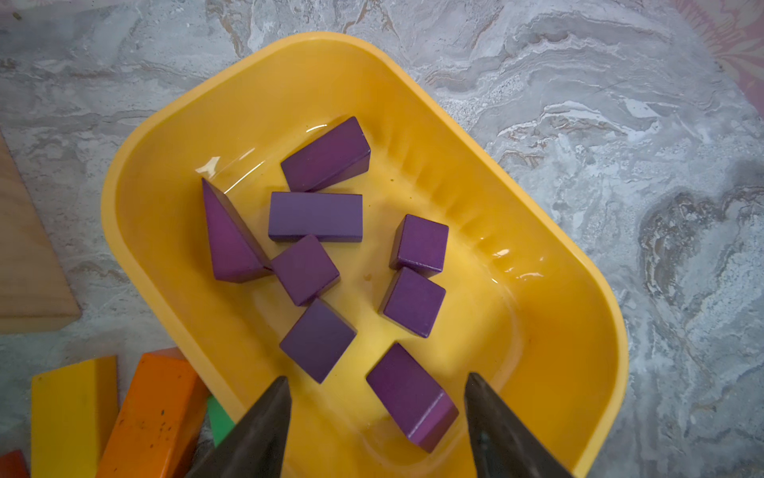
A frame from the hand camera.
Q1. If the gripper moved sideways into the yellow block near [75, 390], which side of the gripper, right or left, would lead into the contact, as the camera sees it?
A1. Left

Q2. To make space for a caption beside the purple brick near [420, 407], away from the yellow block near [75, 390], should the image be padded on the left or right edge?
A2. Right

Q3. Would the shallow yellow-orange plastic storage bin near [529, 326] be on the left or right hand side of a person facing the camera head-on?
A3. Left

